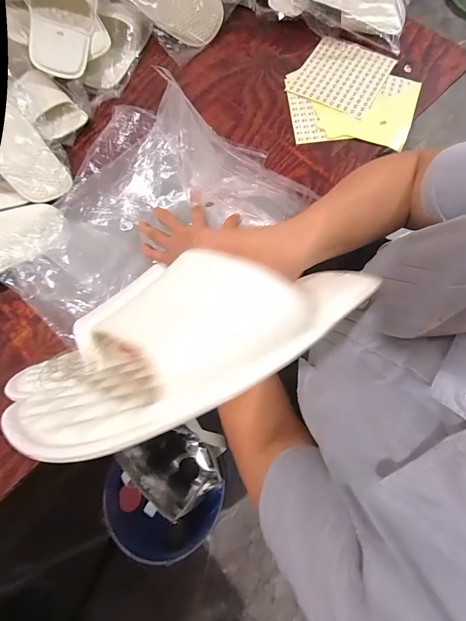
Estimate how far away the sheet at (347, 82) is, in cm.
58.1
